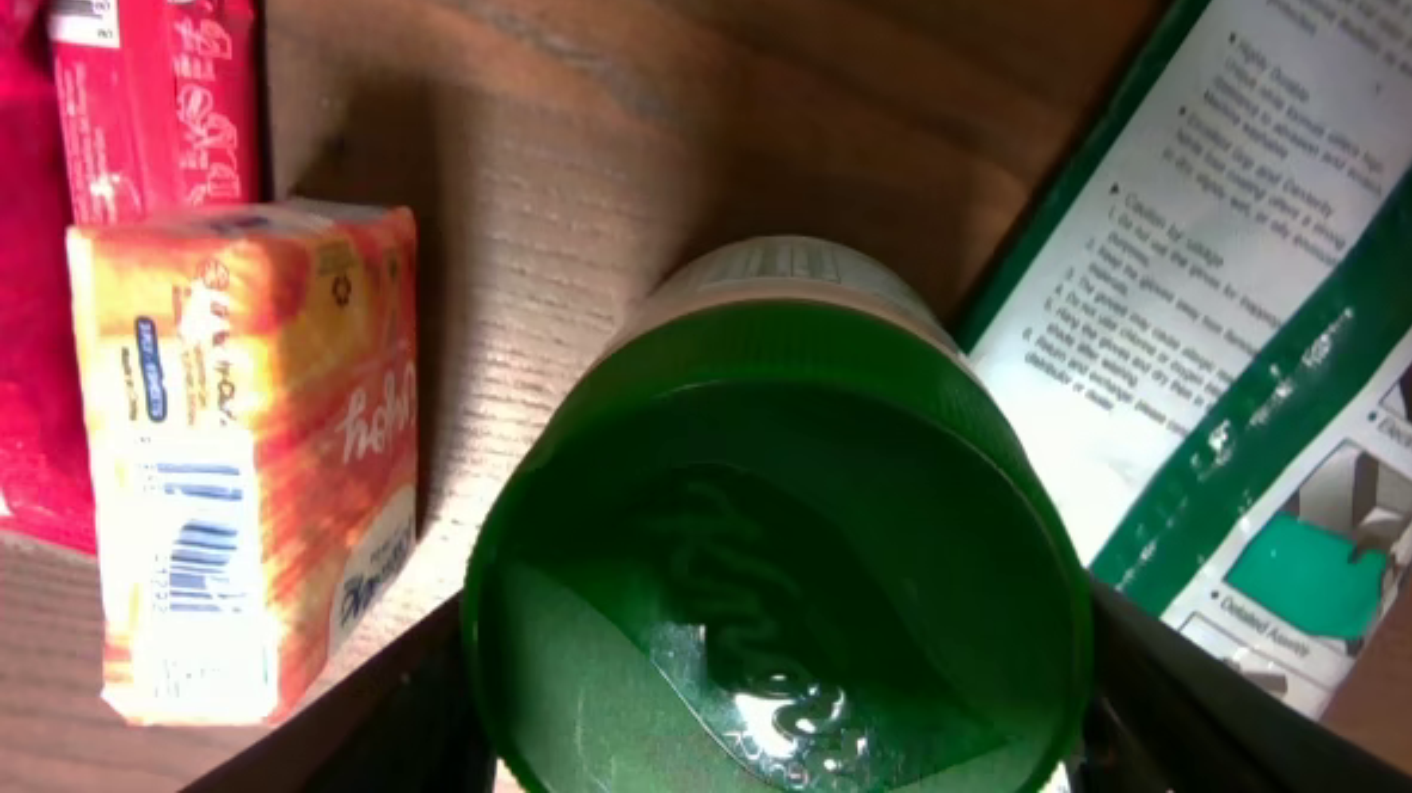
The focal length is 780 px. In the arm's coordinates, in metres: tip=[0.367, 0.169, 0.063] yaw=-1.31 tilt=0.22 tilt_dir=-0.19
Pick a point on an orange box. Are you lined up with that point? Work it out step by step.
Orange box: at (247, 323)
Spot straight below the gripper: (755, 644)
Error right in the picture ~ -0.065 m
Error up in the picture ~ 0.037 m
Picture right, in the arm's axes = (cos(yaw), sin(yaw)) = (cos(-1.31), sin(-1.31)) = (0.258, -0.966)
Picture up, in the arm's axes = (-sin(yaw), cos(yaw)) = (0.966, 0.258)
Move = error right * picture right + error up * picture up = -0.065 * (0.258, -0.966) + 0.037 * (0.966, 0.258) = (0.019, 0.072) m
Target = tip + move = (0.367, 0.169) + (0.019, 0.072) = (0.386, 0.241) m
Length of the move = sqrt(0.019**2 + 0.072**2) = 0.074 m
Lined up (within 0.02 m)? 0.074 >= 0.02, so no
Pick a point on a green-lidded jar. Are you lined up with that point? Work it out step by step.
Green-lidded jar: at (777, 593)
Spot straight below the gripper: (755, 644)
Error right in the picture ~ 0.001 m
Error up in the picture ~ 0.014 m
Picture right, in the arm's axes = (cos(yaw), sin(yaw)) = (cos(-1.31), sin(-1.31)) = (0.258, -0.966)
Picture up, in the arm's axes = (-sin(yaw), cos(yaw)) = (0.966, 0.258)
Move = error right * picture right + error up * picture up = 0.001 * (0.258, -0.966) + 0.014 * (0.966, 0.258) = (0.014, 0.003) m
Target = tip + move = (0.367, 0.169) + (0.014, 0.003) = (0.381, 0.172) m
Length of the move = sqrt(0.014**2 + 0.003**2) = 0.014 m
Lined up (within 0.02 m)? 0.014 < 0.02, so yes
